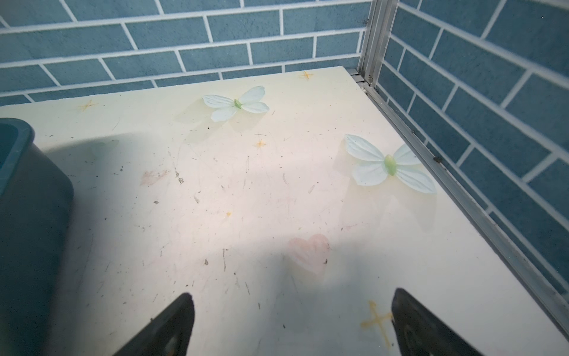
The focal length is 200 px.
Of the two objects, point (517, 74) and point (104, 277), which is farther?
point (517, 74)

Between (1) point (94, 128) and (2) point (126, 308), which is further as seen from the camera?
(1) point (94, 128)

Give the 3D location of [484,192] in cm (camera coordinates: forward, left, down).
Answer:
(24.6, -24.1, 0.7)

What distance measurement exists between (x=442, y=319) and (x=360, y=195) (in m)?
0.11

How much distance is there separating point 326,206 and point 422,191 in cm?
10.5

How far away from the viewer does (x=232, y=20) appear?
33.8 cm

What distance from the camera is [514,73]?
0.20 meters

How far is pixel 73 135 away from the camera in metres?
0.28

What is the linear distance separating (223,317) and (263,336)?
1.24 inches

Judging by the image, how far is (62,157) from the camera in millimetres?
254

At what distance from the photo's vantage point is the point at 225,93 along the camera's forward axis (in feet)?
1.14

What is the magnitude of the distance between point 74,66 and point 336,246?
502 mm

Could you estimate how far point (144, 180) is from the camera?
0.743 ft

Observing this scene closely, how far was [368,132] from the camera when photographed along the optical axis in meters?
0.27

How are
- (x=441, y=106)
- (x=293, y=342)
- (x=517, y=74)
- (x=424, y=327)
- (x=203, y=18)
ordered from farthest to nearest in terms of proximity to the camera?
(x=203, y=18)
(x=441, y=106)
(x=517, y=74)
(x=293, y=342)
(x=424, y=327)

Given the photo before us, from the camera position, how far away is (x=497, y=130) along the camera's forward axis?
0.734 ft

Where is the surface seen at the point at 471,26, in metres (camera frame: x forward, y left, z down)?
(0.234, -0.213, -0.175)

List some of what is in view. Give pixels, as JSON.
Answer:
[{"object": "plastic bin", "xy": [30, 216]}]
